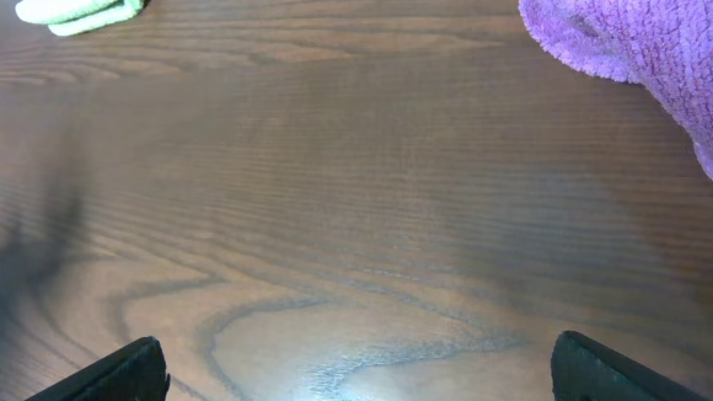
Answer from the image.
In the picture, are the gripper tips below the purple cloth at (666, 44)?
yes
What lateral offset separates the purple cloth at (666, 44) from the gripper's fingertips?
right: 122 millimeters
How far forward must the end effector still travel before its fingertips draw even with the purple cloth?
about 97 millimeters
